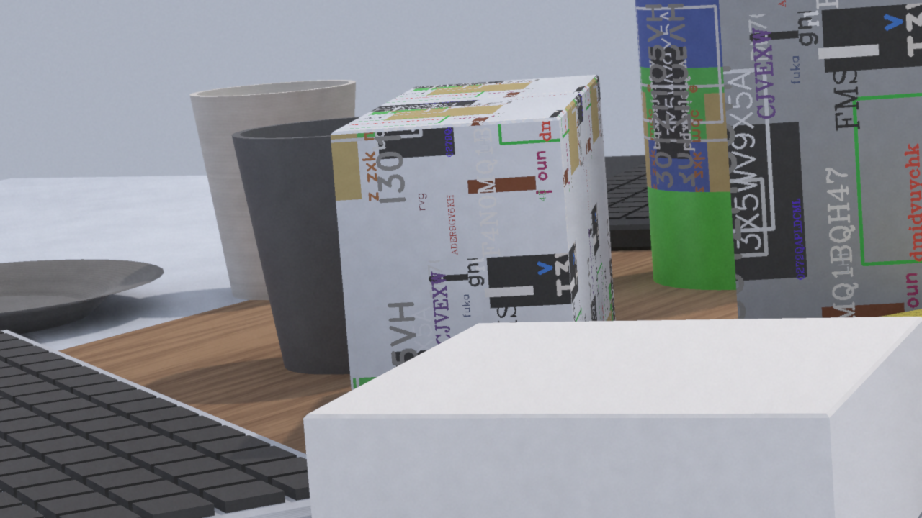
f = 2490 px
Operator: Looking from the camera, how much further away is the surface at (243, 192) than the surface at (598, 316)?
Robot: approx. 10.8 in
Operator: How far is the box located at (470, 214) from me, looking through this camera?
Robot: approx. 27.4 in
Operator: Find the depth of the surface at (354, 432).
Robot: approx. 22.1 in
Operator: I'd like the distance from the camera to the surface at (540, 450).
Robot: approx. 21.5 in
Operator: I want the one farther from the camera, the surface at (555, 136) or the surface at (586, 437).
Robot: the surface at (555, 136)
Operator: So how far away from us is the surface at (359, 267) in this picture?
Robot: approx. 27.6 in
